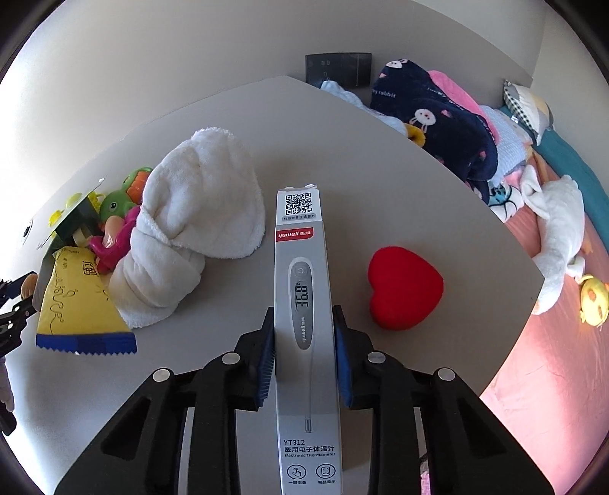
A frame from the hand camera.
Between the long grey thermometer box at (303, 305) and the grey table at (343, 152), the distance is 6.3 inches.
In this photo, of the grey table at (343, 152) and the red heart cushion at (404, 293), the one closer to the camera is the red heart cushion.
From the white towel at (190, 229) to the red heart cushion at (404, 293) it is 4.7 inches.
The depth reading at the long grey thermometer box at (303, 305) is 3.9 inches.
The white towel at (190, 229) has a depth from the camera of 4.6 inches.
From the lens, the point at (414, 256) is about 4.8 inches away.
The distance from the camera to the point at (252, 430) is 3.8 inches.
